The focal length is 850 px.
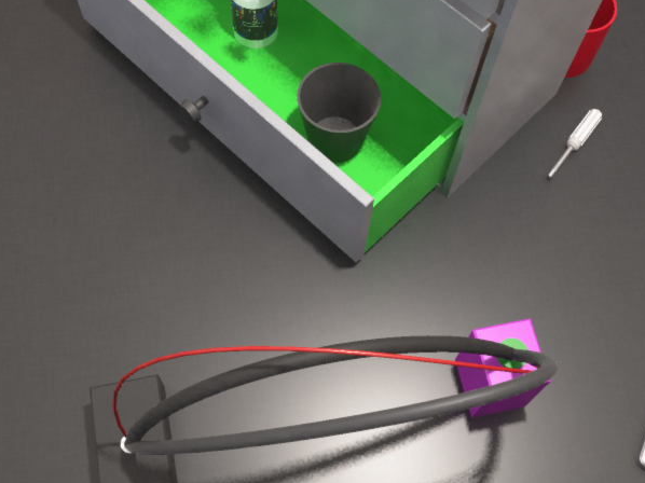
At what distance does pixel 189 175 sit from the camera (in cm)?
96.8

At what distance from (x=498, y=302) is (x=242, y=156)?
1.072ft

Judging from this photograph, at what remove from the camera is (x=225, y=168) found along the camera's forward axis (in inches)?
38.32

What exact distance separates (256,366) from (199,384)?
0.05 m

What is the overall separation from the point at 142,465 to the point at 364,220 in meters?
0.31

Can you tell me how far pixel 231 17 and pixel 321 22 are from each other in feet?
0.37

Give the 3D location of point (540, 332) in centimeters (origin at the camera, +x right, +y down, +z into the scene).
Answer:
(23.3, 9.7, 90.2)

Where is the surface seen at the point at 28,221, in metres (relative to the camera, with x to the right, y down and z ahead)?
(-0.324, -0.022, 0.937)

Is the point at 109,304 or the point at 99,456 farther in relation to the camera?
the point at 109,304

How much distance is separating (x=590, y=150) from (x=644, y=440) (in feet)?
1.12

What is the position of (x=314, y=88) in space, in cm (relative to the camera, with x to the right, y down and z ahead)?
(-0.9, -16.8, 93.5)

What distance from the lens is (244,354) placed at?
0.88 meters

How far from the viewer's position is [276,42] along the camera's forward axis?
1.03 meters

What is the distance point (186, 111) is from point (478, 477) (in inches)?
18.93

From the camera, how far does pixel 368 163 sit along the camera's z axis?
968 millimetres

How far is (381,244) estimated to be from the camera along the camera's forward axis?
0.94m

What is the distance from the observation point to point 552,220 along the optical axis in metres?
0.96

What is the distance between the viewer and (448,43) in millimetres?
749

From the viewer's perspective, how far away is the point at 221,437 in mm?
639
